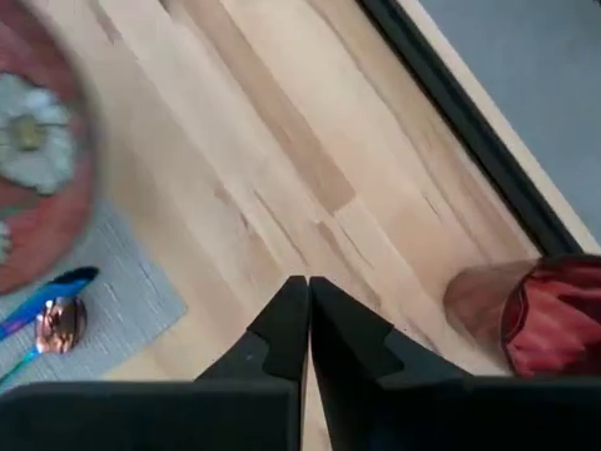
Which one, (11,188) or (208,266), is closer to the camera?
(11,188)

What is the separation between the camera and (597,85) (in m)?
1.257

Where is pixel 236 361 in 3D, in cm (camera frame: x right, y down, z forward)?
(-1.0, 2.1, 6.2)

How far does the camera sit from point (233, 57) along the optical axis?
1.128 ft

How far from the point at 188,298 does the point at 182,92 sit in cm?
17.5

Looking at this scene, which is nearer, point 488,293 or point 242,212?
point 488,293

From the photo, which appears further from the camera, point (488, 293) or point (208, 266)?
point (208, 266)

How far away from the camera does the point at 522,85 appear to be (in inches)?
48.49

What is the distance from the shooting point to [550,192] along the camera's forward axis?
34.9 cm

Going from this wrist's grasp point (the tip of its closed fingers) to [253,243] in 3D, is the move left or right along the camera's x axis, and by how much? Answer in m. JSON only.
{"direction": "left", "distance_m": 0.043}

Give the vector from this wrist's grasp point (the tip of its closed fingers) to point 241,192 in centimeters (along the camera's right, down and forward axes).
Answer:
(-5.3, -4.7, 23.0)

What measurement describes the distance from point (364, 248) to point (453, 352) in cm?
11.3

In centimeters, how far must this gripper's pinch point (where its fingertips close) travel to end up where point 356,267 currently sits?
23.7

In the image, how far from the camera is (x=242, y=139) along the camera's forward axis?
34.1 cm

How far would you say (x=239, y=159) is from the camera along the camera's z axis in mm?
340

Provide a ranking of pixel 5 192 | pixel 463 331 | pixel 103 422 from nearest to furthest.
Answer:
pixel 103 422
pixel 5 192
pixel 463 331

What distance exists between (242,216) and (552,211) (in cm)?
25.3

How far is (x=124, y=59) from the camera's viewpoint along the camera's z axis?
1.108 feet

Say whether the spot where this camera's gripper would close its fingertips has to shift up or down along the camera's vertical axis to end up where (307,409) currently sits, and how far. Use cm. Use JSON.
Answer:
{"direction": "down", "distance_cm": 13.2}

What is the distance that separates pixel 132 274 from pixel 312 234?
0.506 ft

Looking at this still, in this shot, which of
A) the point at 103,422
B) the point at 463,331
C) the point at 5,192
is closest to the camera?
the point at 103,422

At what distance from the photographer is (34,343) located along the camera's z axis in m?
0.322

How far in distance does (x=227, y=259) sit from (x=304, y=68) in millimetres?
175

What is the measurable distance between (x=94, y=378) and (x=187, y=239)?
139 millimetres

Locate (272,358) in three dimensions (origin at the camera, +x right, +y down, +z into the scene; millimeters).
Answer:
(-4, 21, 63)

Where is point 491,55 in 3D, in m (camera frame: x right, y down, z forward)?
(0.560, -0.500, 1.231)

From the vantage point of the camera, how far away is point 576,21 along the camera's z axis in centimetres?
126.1
